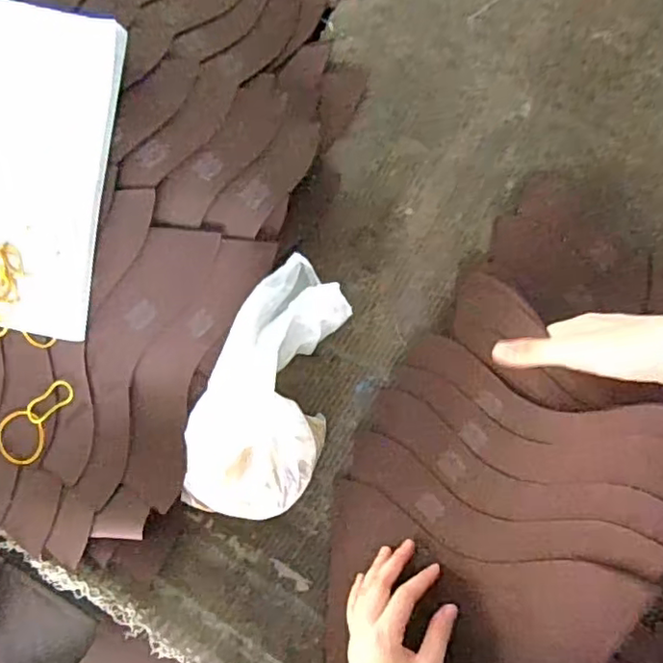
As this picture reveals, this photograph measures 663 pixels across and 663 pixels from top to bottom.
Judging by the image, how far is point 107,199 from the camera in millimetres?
525

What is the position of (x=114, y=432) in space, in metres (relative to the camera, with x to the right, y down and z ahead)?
(-0.196, 0.093, 0.533)

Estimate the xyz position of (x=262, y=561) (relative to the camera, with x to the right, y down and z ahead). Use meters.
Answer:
(-0.064, 0.211, 0.531)

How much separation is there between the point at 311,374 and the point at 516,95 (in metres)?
0.30

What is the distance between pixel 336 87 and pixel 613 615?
49.2 centimetres

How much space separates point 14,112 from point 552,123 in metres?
0.45

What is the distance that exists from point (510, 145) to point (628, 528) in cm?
34.5

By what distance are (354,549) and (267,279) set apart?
0.25m

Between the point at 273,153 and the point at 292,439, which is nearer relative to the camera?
the point at 292,439

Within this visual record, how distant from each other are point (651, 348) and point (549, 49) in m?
0.32

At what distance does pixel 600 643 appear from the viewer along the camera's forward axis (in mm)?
409

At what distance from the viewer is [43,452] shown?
51.9cm

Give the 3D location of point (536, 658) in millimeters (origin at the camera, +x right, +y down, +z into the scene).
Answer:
(153, 246, 435)

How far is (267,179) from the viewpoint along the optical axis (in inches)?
22.03

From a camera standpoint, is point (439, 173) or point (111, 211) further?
point (439, 173)

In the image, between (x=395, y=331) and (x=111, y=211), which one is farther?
(x=395, y=331)

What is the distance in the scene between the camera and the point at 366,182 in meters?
0.60

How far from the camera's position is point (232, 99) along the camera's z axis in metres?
0.57

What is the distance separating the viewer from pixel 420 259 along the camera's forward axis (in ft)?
1.94

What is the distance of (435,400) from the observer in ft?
1.77

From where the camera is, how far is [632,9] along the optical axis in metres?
0.59
